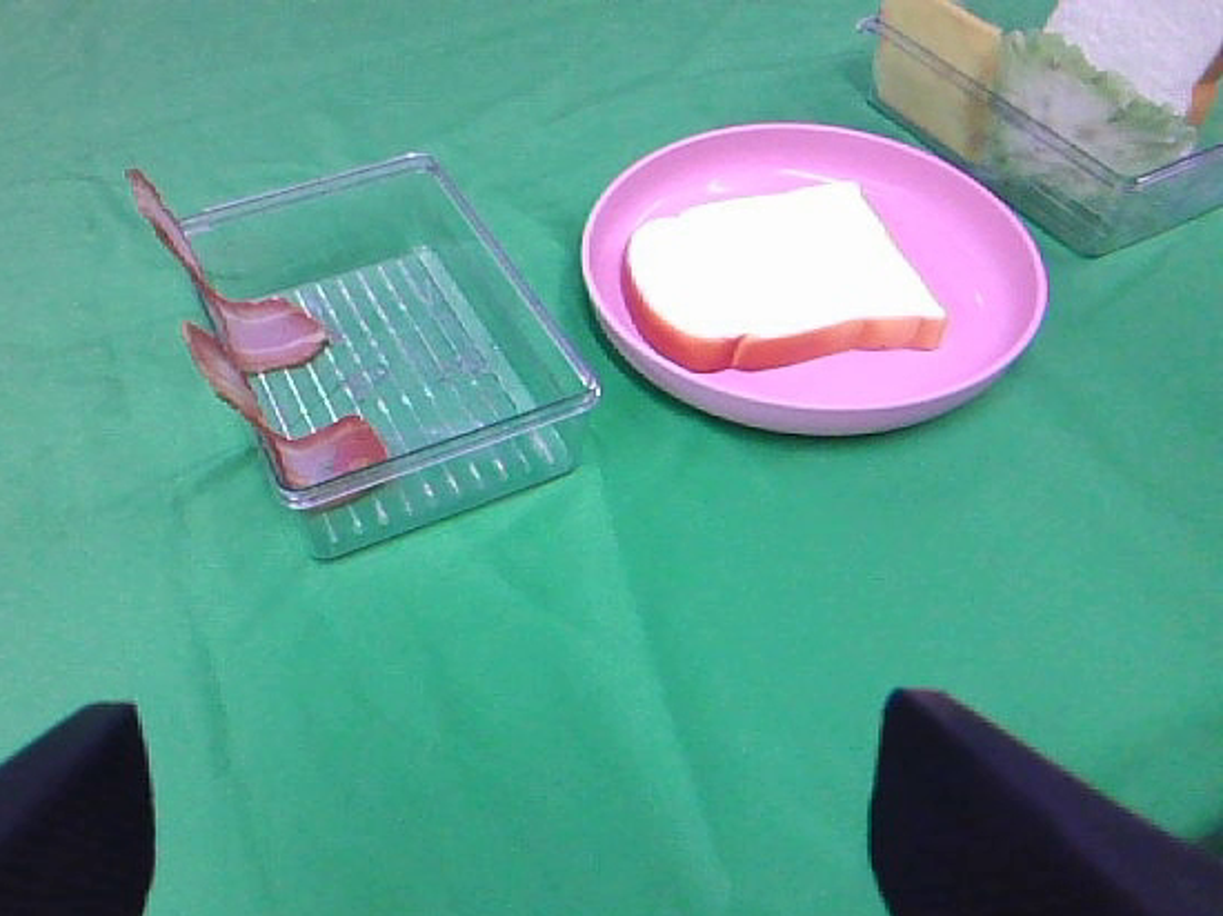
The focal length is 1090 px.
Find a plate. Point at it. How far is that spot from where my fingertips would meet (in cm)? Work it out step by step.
Where the fingertips would meet: pixel (506, 773), depth ≈ 12.1 cm
Plate: pixel (959, 234), depth ≈ 54.5 cm
Ahead = object depth - fingertip depth = 54.5 - 12.1 = 42.4 cm
Right of the fingertips ≈ 22.3 cm
Down from the fingertips ≈ -15.5 cm
Total distance = √(ahead² + right² + down²) = √(42.4² + 22.3² + (-15.5)²) = 50.4 cm
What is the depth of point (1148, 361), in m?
0.507
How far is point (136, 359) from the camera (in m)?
0.524
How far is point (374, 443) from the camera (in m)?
0.478
